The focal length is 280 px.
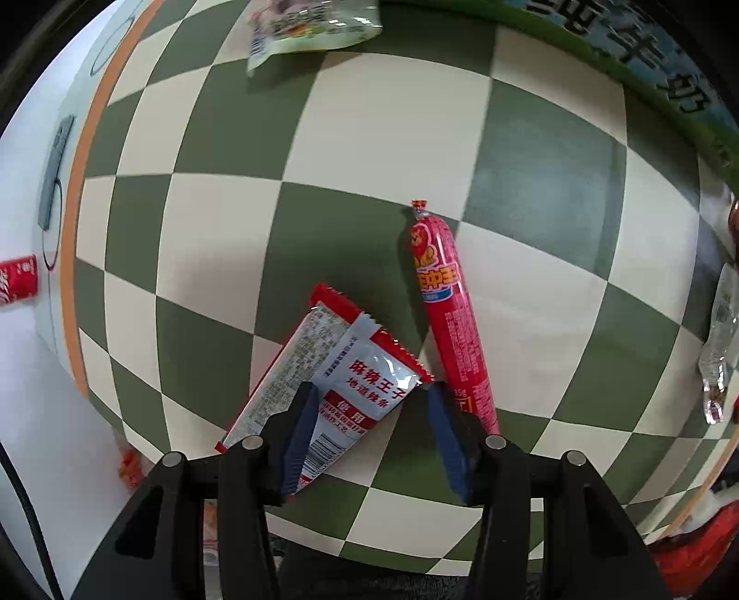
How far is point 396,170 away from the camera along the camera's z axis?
0.321ft

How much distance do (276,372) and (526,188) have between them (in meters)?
0.128

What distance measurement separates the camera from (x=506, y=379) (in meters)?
0.111

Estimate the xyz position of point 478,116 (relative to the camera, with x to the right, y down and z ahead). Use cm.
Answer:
(4.3, -7.9, 8.7)

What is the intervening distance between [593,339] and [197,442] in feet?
0.784

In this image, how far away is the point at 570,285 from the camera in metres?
0.098

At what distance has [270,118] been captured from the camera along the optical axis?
0.098 metres

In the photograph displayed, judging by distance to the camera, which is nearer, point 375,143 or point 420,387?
point 375,143

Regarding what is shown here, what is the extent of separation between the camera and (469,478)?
6.4cm

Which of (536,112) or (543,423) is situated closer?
(536,112)

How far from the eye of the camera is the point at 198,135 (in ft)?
0.337

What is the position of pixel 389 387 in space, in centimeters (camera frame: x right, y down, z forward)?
(0.7, 2.9, 11.0)

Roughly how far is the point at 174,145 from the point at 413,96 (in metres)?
0.125

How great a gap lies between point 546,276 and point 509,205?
0.105 feet

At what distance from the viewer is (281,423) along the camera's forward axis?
8.9cm

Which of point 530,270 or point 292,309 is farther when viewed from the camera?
point 292,309

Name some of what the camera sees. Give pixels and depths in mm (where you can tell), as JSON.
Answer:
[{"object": "pale green packet", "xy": [309, 27]}, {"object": "red can", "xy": [18, 281]}, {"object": "clear wrapper", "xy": [720, 341]}, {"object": "red sausage stick", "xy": [450, 318], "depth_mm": 99}]

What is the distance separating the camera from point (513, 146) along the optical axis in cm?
8.8
